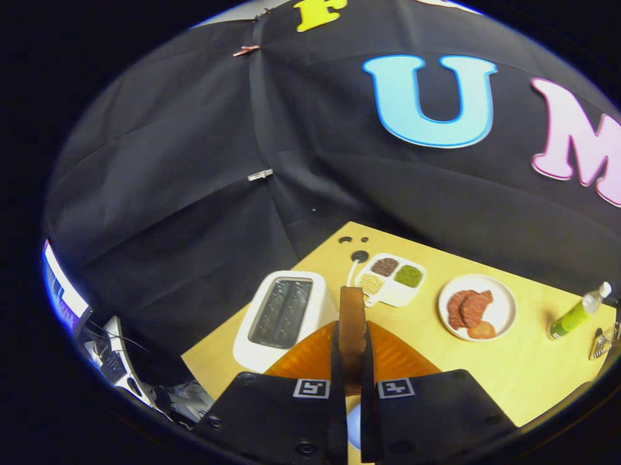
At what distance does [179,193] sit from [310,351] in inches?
29.99

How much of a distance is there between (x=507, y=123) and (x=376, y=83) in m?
0.342

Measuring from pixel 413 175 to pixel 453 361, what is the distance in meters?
0.540

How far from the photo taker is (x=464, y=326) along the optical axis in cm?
31.0

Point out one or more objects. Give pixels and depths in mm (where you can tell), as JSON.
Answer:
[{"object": "white toaster", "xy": [284, 316], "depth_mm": 308}, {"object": "yellow table", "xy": [517, 374]}, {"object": "white divided tray", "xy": [402, 294], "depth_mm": 438}, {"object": "green bottle", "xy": [575, 316]}]

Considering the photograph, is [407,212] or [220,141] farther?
[220,141]

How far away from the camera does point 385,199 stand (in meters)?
0.642

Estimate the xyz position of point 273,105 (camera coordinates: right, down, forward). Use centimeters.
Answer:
(-18.0, -57.6, 69.7)

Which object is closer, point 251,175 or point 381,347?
point 381,347

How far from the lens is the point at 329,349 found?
4.03 inches

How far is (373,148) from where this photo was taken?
1.830 ft

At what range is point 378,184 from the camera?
0.627 metres

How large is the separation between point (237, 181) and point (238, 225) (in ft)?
0.671

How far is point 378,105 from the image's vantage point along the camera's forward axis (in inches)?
17.52

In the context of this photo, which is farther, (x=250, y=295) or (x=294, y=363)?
(x=250, y=295)

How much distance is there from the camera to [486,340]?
25.4 centimetres

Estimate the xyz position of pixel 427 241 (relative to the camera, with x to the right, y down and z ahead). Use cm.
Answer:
(37.5, 3.3, 60.7)

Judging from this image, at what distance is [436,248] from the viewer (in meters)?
0.592
